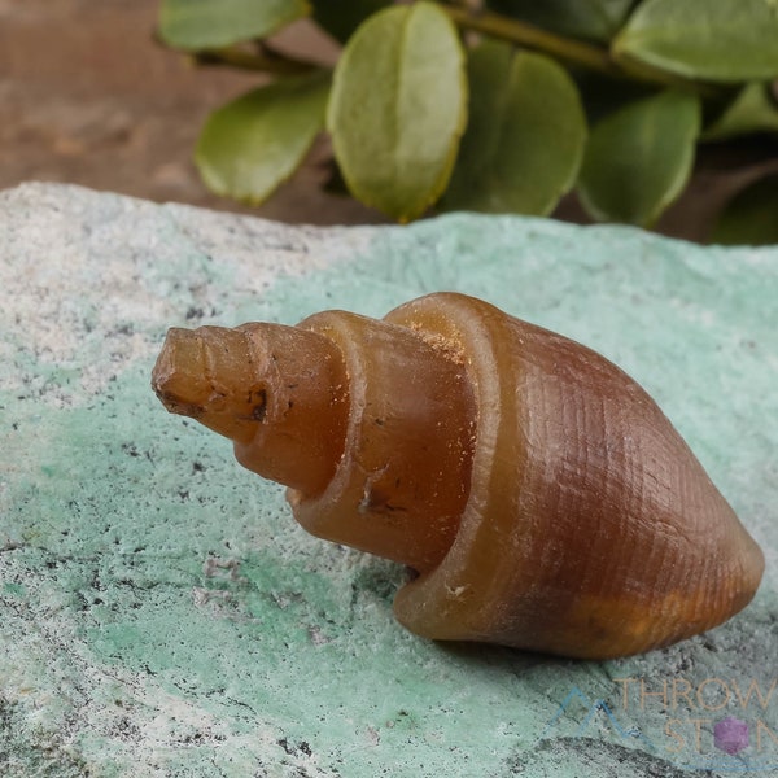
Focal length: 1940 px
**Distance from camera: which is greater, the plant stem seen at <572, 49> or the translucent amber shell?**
plant stem

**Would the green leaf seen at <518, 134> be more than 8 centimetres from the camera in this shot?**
yes

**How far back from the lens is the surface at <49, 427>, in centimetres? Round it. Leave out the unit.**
11

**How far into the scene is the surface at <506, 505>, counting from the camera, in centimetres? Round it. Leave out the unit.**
10

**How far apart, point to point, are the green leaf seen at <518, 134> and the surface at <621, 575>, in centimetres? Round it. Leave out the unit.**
5

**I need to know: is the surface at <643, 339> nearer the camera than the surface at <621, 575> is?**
no

